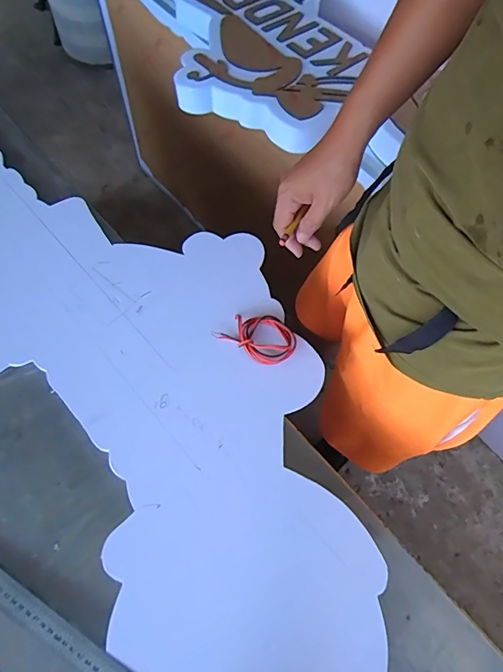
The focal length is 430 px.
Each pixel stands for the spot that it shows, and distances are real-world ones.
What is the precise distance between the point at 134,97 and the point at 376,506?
1528 millimetres

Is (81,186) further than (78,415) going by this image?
Yes

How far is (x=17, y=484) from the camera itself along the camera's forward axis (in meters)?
0.507

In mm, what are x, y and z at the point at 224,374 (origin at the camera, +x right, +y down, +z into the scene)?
(-36, 53, 584)

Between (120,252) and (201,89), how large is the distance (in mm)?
375

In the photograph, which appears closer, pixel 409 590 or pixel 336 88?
pixel 409 590

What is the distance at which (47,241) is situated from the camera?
668 mm

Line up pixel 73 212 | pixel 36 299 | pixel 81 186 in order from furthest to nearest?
1. pixel 81 186
2. pixel 73 212
3. pixel 36 299

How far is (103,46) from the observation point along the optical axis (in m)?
2.046

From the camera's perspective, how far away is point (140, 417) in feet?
1.790

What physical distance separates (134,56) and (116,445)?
1.164m

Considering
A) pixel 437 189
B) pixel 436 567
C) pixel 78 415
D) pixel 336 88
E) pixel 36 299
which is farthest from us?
pixel 436 567

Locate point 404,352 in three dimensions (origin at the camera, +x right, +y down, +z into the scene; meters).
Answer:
(0.178, 0.020, 0.495)

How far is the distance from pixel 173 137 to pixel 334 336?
0.888m

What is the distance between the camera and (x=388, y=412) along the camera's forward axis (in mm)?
596

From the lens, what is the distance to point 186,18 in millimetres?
944

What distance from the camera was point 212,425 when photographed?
0.547 m

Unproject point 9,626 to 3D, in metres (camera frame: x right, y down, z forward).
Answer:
(-0.249, 0.299, 0.441)

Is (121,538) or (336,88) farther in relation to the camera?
(336,88)

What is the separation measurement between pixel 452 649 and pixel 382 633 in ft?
0.258

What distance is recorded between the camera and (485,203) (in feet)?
0.954

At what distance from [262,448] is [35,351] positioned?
0.330 meters

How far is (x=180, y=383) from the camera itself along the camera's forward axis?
0.573 metres
